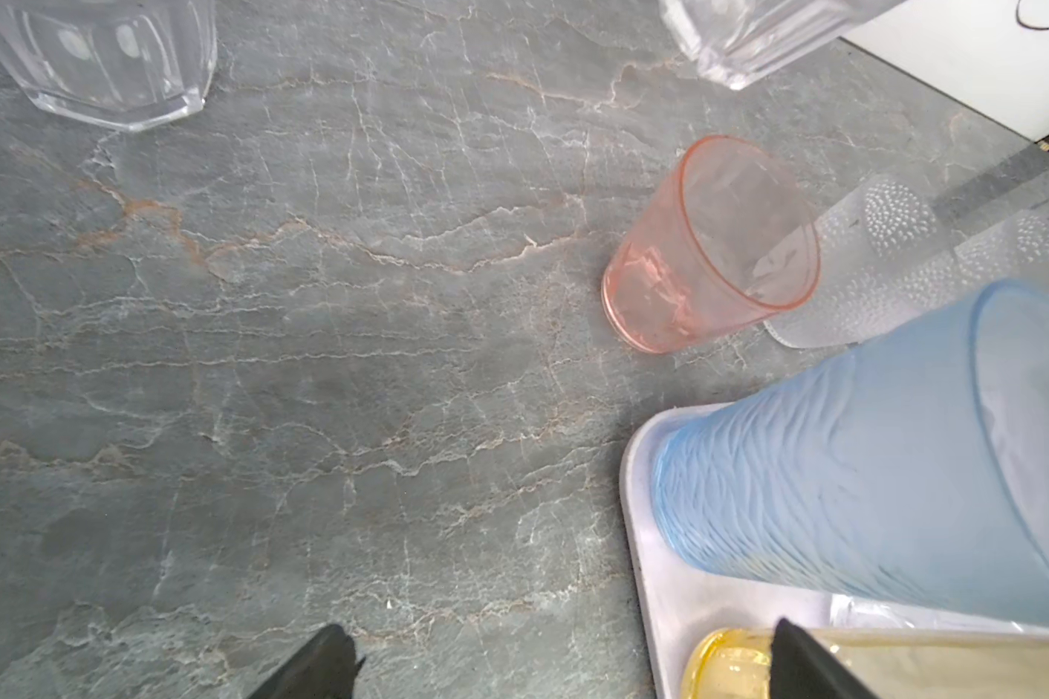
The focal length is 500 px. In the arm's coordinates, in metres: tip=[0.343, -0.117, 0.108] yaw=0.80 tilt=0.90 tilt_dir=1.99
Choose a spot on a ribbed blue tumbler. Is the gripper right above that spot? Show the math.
Ribbed blue tumbler: pixel (937, 473)
Going straight down, the gripper lands at: (437, 606)
Offset right in the image ≈ 0.082 m
Offset up in the image ≈ 0.031 m
Image right, in the arm's axes = (cos(yaw), sin(yaw)) = (cos(0.80), sin(0.80)) = (0.697, 0.717)
Image up, in the arm's axes = (-sin(yaw), cos(yaw)) = (-0.717, 0.697)
Move = offset right * image right + offset up * image up = 0.082 * (0.697, 0.717) + 0.031 * (-0.717, 0.697) = (0.035, 0.080) m
Target = tip + move = (0.343, -0.117) + (0.035, 0.080) = (0.378, -0.037) m
Length of the move = sqrt(0.035^2 + 0.080^2) = 0.087 m
Lined up (within 0.02 m)? 0.087 >= 0.02, so no
